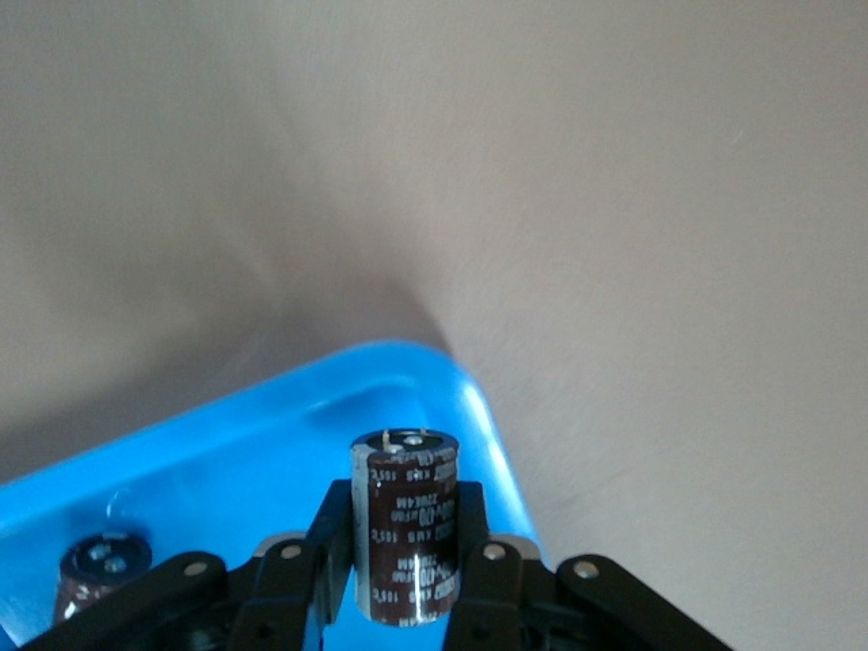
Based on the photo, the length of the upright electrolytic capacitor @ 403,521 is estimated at 2 inches.
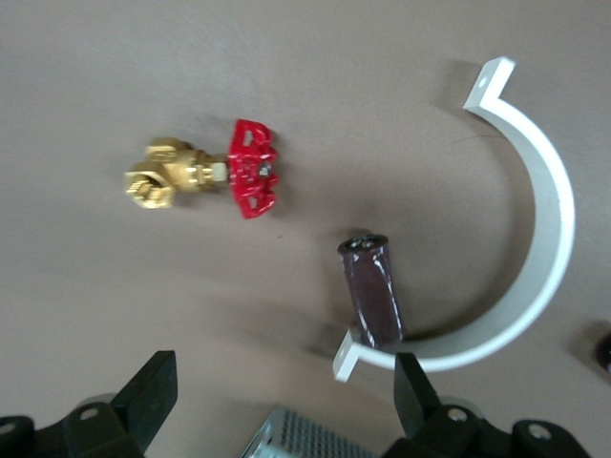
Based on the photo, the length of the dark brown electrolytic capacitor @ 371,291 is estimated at 3 inches.
